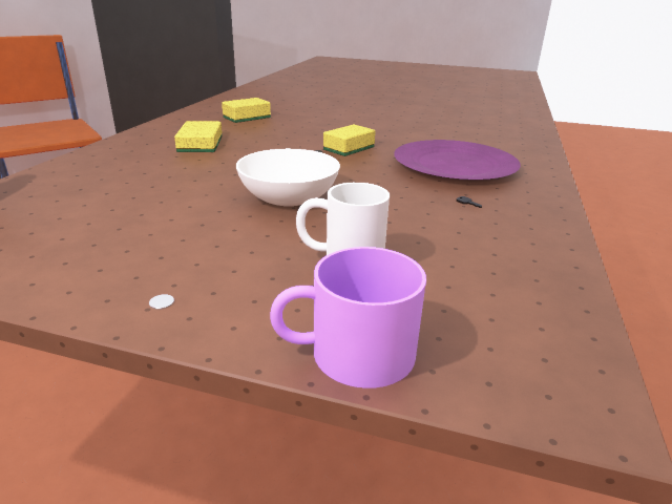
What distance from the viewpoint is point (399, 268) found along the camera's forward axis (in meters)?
0.443

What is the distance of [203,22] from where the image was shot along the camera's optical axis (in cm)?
174.4

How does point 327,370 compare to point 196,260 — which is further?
point 196,260

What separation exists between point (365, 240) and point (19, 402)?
4.672 ft

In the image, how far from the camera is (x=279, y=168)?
79.5 cm

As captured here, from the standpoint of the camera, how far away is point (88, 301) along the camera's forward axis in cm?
50.4

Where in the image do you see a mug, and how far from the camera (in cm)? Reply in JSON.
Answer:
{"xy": [357, 328], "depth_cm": 38.1}

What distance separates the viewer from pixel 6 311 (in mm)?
487

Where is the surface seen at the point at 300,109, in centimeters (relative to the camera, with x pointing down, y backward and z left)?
(-35.8, -125.5, 8.8)

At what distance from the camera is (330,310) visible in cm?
38.7

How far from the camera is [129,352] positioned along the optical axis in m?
0.442

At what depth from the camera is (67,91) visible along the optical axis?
244.3cm

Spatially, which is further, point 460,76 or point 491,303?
point 460,76

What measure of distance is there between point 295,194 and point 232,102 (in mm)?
566

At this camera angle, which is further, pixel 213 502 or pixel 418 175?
pixel 213 502

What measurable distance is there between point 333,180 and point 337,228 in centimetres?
20.0

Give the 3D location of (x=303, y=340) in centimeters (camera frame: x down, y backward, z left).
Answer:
(7.6, -42.7, 2.7)

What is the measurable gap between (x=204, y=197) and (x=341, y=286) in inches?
14.51

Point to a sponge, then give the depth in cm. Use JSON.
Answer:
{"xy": [246, 109], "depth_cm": 112.8}
